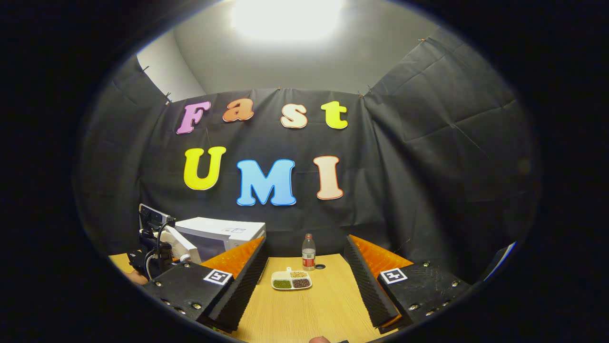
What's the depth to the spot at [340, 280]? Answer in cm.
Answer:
That's 47.0 cm.
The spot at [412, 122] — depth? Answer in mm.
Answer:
The spot at [412, 122] sits about 641 mm away.
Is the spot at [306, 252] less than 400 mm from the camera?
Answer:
no
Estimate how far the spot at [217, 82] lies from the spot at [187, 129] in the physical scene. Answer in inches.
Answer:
68.5 in or so.
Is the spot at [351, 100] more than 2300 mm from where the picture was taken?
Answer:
no
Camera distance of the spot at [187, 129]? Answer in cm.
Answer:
The camera is 84.2 cm from the spot at [187, 129].
